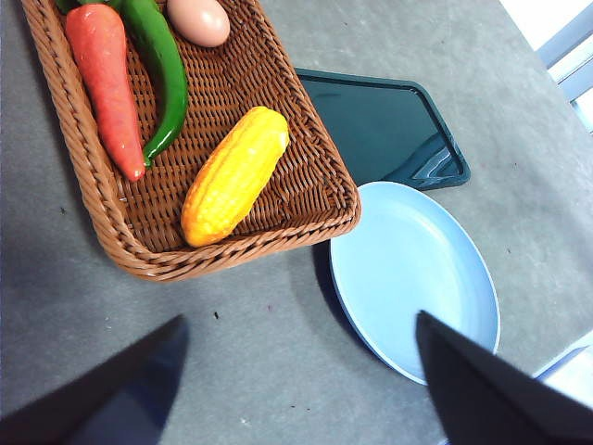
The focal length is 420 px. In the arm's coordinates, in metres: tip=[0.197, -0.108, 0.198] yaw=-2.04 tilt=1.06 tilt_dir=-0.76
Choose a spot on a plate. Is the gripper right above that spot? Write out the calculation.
Plate: at (408, 269)
Spot straight below the gripper: (168, 432)
Error right in the image ≈ 0.208 m
Error up in the image ≈ 0.165 m
Image right, in the arm's axes = (cos(yaw), sin(yaw)) = (cos(-2.04), sin(-2.04)) = (-0.452, -0.892)
Image up, in the arm's axes = (-sin(yaw), cos(yaw)) = (0.892, -0.452)
Move = error right × image right + error up × image up = 0.208 × (-0.452, -0.892) + 0.165 × (0.892, -0.452) = (0.053, -0.260) m
Target = tip + move = (0.197, -0.108) + (0.053, -0.260) = (0.250, -0.368) m
Length of the move = √(0.053² + (-0.260)²) = 0.265 m
Lined up (within 0.02 m)? 0.265 ≥ 0.02, so no
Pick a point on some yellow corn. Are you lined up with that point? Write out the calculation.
Yellow corn: at (234, 175)
Spot straight below the gripper: (168, 432)
Error right in the image ≈ 0.003 m
Error up in the image ≈ 0.156 m
Image right, in the arm's axes = (cos(yaw), sin(yaw)) = (cos(-2.04), sin(-2.04)) = (-0.452, -0.892)
Image up, in the arm's axes = (-sin(yaw), cos(yaw)) = (0.892, -0.452)
Move = error right × image right + error up × image up = 0.003 × (-0.452, -0.892) + 0.156 × (0.892, -0.452) = (0.138, -0.073) m
Target = tip + move = (0.197, -0.108) + (0.138, -0.073) = (0.335, -0.181) m
Length of the move = √(0.138² + (-0.073)²) = 0.156 m
Lined up (within 0.02 m)? 0.156 ≥ 0.02, so no
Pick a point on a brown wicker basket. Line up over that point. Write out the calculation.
Brown wicker basket: at (323, 195)
Spot straight below the gripper: (168, 432)
Error right in the image ≈ 0.083 m
Error up in the image ≈ 0.177 m
Image right, in the arm's axes = (cos(yaw), sin(yaw)) = (cos(-2.04), sin(-2.04)) = (-0.452, -0.892)
Image up, in the arm's axes = (-sin(yaw), cos(yaw)) = (0.892, -0.452)
Move = error right × image right + error up × image up = 0.083 × (-0.452, -0.892) + 0.177 × (0.892, -0.452) = (0.120, -0.154) m
Target = tip + move = (0.197, -0.108) + (0.120, -0.154) = (0.317, -0.262) m
Length of the move = √(0.120² + (-0.154)²) = 0.195 m
Already lined up (within 0.02 m)? 0.195 ≥ 0.02, so no
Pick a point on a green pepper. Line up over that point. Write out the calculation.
Green pepper: at (160, 59)
Spot straight below the gripper: (168, 432)
Error right in the image ≈ -0.067 m
Error up in the image ≈ 0.256 m
Image right, in the arm's axes = (cos(yaw), sin(yaw)) = (cos(-2.04), sin(-2.04)) = (-0.452, -0.892)
Image up, in the arm's axes = (-sin(yaw), cos(yaw)) = (0.892, -0.452)
Move = error right × image right + error up × image up = -0.067 × (-0.452, -0.892) + 0.256 × (0.892, -0.452) = (0.259, -0.056) m
Target = tip + move = (0.197, -0.108) + (0.259, -0.056) = (0.456, -0.164) m
Length of the move = √(0.259² + (-0.056)²) = 0.265 m
Already lined up (within 0.02 m)? 0.265 ≥ 0.02, so no
